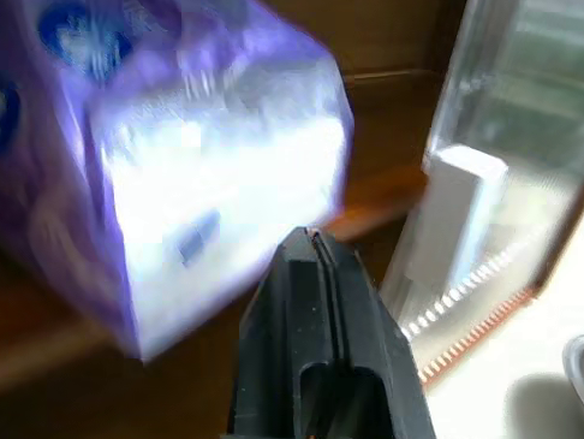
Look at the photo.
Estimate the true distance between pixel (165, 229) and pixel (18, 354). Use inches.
1.8 inches
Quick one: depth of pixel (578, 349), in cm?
35.2 centimeters
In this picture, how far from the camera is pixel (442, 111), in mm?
184 millimeters
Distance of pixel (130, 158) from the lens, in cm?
10.0 centimeters
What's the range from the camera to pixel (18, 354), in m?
0.110 meters
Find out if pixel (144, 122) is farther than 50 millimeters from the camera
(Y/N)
Y
